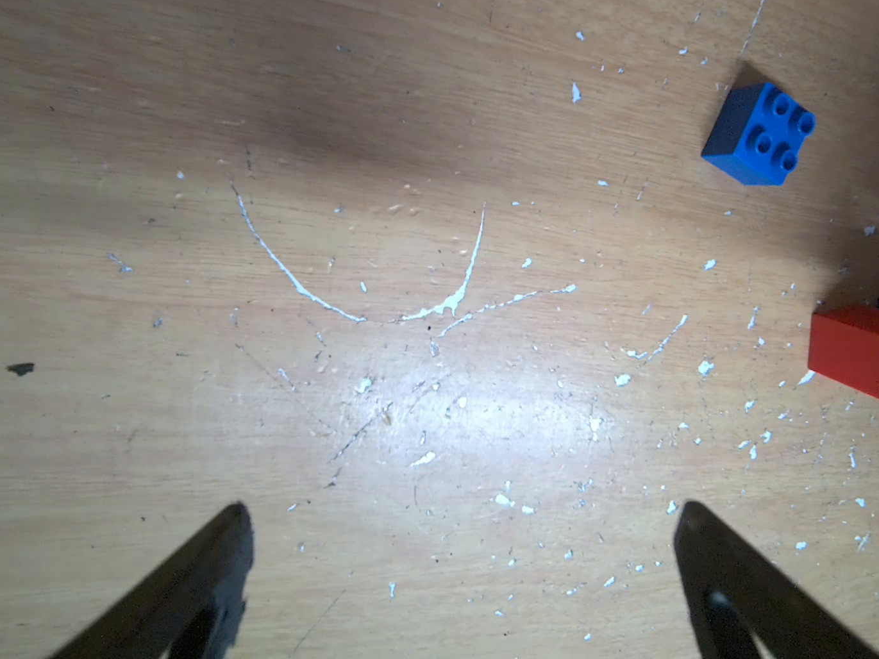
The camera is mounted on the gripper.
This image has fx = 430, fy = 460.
Working up from the photo's lower edge, would the red block near (x=856, y=331) be met sooner than the dark blue square lego brick near (x=762, y=128)?
Yes.
To separate the red block near (x=856, y=331) from the gripper, is it good advice to move the red block near (x=856, y=331) toward the camera image's left?
No.
If a right-to-left scan line sweeps across the photo, does it pass the gripper after or before the dark blue square lego brick near (x=762, y=128)?
After.
Someone directly in front of the camera, looking back at it, wants to face the dark blue square lego brick near (x=762, y=128). Should they turn left or right?
Left.
